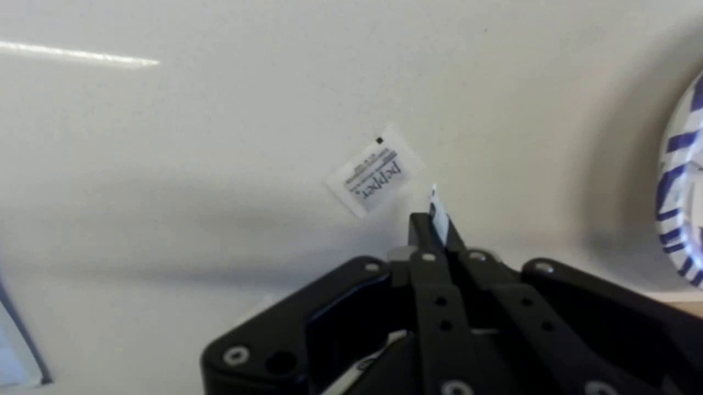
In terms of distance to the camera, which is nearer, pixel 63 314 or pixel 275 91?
pixel 275 91

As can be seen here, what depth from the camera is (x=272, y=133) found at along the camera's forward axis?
6.73 inches

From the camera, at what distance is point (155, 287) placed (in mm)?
194

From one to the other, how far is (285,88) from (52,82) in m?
0.087

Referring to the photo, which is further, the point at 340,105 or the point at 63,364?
the point at 63,364

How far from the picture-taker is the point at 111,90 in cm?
15.7

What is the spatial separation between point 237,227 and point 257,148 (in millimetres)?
40

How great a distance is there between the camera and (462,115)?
0.584ft

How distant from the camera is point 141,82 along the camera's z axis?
15.7 cm

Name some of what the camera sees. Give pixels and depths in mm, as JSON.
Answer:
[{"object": "loose packet", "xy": [375, 175], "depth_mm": 184}, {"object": "small white packet", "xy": [439, 216], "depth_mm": 160}]

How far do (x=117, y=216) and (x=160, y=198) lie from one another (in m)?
0.021

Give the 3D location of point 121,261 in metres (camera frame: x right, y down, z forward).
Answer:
(-0.108, 0.029, 0.187)

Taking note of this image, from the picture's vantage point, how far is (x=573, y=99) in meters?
0.181

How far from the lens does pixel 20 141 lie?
0.526 ft

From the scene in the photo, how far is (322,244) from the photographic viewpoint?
7.68 inches

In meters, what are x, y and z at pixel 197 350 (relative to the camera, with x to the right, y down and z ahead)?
(-0.082, 0.079, 0.211)

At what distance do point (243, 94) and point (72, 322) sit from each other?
0.142 meters

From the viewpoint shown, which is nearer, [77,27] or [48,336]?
[77,27]
